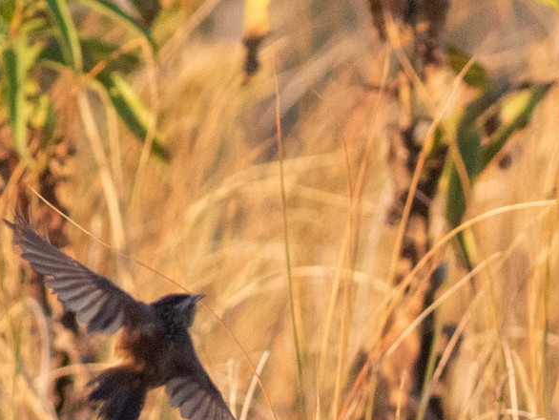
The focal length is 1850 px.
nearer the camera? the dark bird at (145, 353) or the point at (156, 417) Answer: the dark bird at (145, 353)
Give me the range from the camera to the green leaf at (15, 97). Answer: around 96.1 cm
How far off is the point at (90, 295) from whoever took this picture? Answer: around 86.5 cm
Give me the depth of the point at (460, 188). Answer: around 104.2 cm
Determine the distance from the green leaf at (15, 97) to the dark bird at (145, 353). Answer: around 16.7 cm
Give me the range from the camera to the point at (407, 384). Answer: around 107.0 cm
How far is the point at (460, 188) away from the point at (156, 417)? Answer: around 32.3 cm
